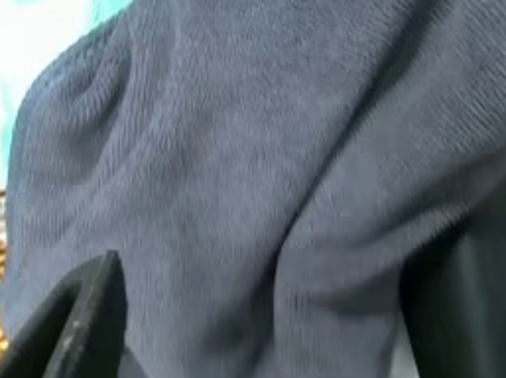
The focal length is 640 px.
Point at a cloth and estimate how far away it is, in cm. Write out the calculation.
Position in the image: (282, 189)
Edge pixels: (71, 48), (408, 255)
Size in pixels = sqrt((408 - 71)^2 + (255 - 48)^2) = 395 px
Physical size ≈ 10.5 cm
Distance from the camera = focal length * physical size / size in pixels = 640 * 10.5 / 395 = 17.0 cm
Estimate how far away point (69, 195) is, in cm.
17.9
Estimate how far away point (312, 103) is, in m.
0.155
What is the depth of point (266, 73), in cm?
15.5
